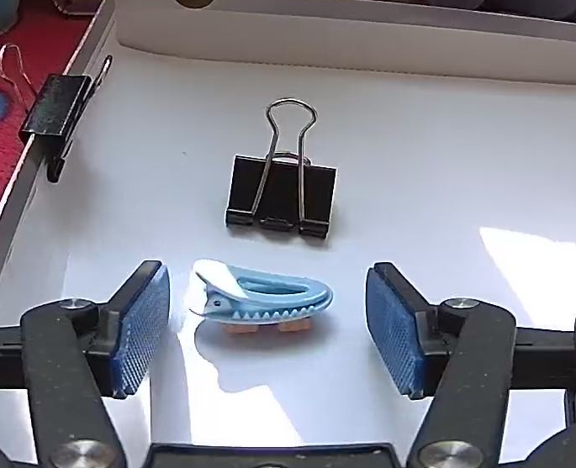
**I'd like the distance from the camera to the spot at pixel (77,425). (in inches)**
Roughly 2.8 in.

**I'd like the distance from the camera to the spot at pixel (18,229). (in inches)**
Roughly 6.4 in.

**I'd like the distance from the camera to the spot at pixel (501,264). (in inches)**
Roughly 8.0 in.

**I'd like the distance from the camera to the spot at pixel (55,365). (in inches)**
Roughly 3.3 in.

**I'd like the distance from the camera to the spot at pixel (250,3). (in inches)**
Roughly 10.1 in.

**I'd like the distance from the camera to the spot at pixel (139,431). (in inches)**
Roughly 5.9 in.

